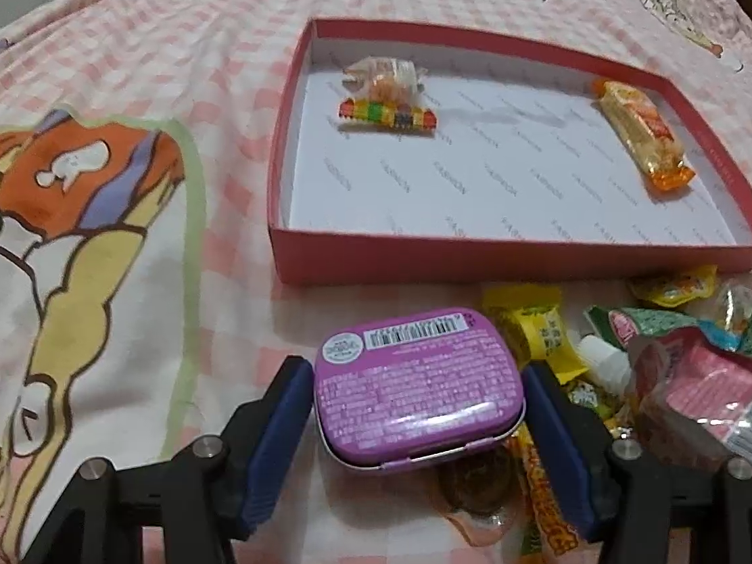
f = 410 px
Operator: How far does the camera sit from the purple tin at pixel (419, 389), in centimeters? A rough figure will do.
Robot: 11 centimeters
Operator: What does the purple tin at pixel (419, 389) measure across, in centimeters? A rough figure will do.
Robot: 6 centimeters
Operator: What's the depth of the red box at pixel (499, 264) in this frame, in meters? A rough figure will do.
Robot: 0.15 meters
